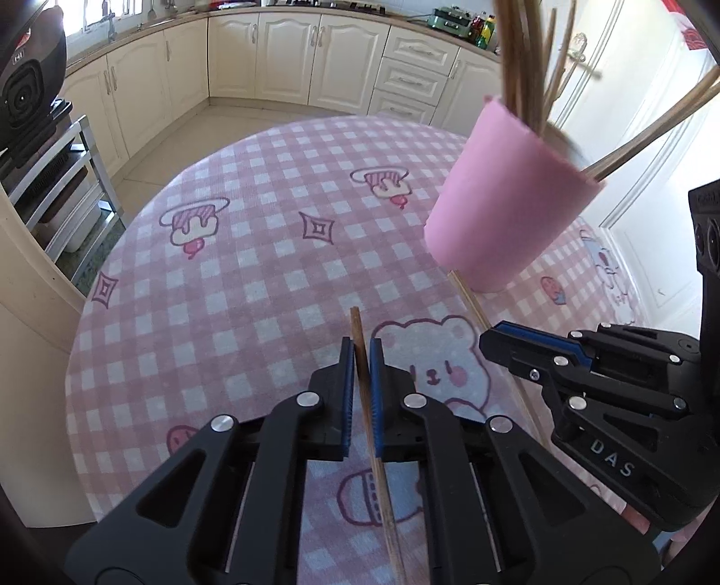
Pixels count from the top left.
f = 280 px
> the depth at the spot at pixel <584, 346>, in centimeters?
The camera is 10.3 centimeters from the spot at pixel <584, 346>.
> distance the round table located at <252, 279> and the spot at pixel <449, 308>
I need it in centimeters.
~11.9 centimeters
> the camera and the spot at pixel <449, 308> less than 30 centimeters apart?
yep
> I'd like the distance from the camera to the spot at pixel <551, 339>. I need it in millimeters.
Around 111 millimeters.
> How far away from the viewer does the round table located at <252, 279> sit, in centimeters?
About 15.0 centimeters from the camera.
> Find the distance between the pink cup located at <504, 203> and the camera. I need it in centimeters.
That's 12.4 centimeters.
